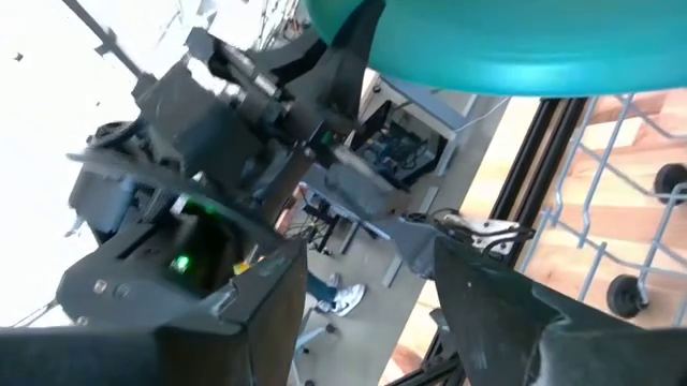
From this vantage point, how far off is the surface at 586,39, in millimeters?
About 193 millimeters from the camera.
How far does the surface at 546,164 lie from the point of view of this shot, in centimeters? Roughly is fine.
Around 53 centimeters.
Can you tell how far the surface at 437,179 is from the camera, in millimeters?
Somewhere near 2355 millimeters.
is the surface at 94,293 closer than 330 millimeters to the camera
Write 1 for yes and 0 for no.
1
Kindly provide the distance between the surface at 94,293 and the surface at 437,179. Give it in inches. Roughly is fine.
~92 inches
